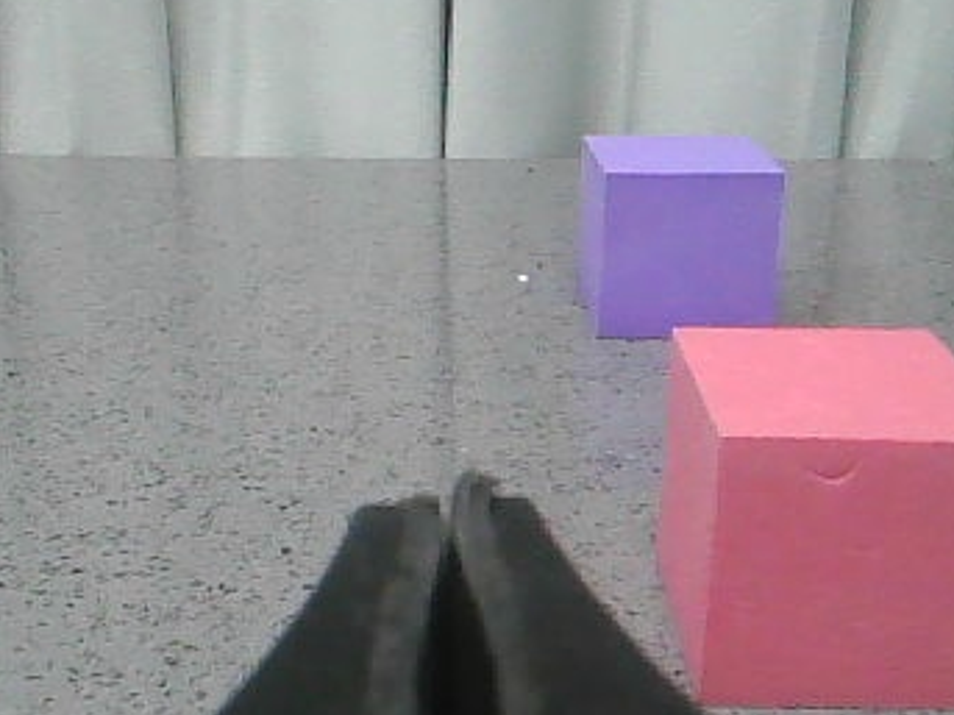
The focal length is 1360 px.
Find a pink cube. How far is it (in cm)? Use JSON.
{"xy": [844, 477], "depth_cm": 25.9}
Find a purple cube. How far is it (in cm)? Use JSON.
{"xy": [682, 212], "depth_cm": 45.7}
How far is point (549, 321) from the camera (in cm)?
48.8
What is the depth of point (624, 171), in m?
0.453
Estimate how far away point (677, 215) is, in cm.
45.7
